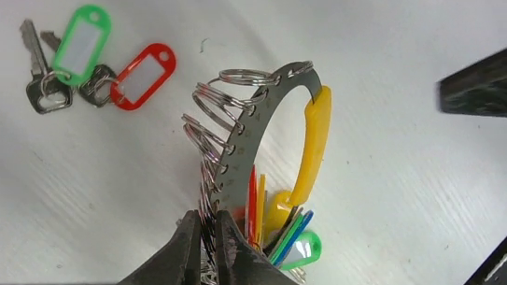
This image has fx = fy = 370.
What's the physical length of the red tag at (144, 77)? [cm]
4.9 cm.
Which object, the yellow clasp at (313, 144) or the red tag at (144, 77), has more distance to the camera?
The red tag is further.
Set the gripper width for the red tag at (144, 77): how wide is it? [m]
Just about 0.023 m.
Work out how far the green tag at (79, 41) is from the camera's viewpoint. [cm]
The depth is 21.1 cm.
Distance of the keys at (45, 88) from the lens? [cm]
I'd say 21.1 cm.
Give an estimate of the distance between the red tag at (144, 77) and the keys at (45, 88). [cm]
I get 5.8 cm.
